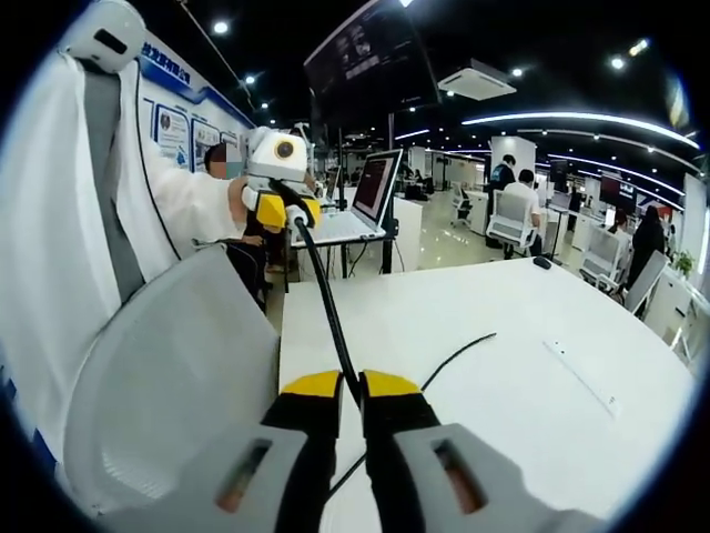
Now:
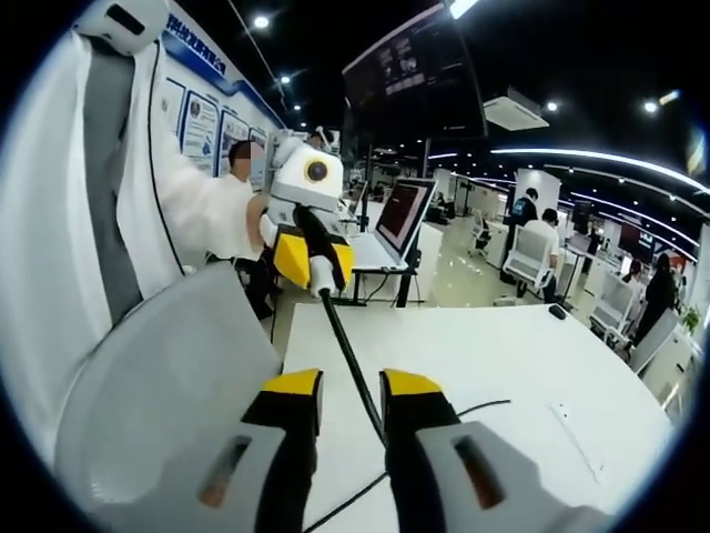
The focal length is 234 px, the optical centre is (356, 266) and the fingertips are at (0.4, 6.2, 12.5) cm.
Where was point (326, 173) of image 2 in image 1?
[293, 150]
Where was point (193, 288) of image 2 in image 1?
[190, 269]
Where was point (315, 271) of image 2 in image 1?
[290, 212]
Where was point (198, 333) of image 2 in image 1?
[198, 310]
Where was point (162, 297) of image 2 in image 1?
[163, 278]
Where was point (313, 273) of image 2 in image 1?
[288, 213]
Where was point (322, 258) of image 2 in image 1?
[295, 206]
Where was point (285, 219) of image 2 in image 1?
[263, 187]
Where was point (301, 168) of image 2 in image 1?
[271, 148]
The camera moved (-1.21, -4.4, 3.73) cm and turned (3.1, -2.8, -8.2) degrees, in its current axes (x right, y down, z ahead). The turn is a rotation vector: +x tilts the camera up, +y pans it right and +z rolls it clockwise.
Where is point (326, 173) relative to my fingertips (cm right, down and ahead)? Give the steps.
Match in image 1: (293, 150)
Lens distortion: too large to triangulate
Depth by eye: about 24.1 cm
Right of the camera: about -3.3 cm
Down from the camera: about -10.2 cm
From the fingertips = (right, down, depth) - fingertips = (-3.3, -10.2, 24.1) - (0.4, 6.2, 12.5) = (-3.7, -16.4, 11.6) cm
Between the fingers? no
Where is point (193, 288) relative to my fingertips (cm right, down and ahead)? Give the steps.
Match in image 1: (190, 269)
Lens distortion: too large to triangulate
Depth by eye: about 26.3 cm
Right of the camera: about -22.3 cm
Down from the camera: about 3.0 cm
From the fingertips = (right, down, depth) - fingertips = (-22.3, 3.0, 26.3) - (0.4, 6.2, 12.5) = (-22.7, -3.2, 13.8) cm
Between the fingers? no
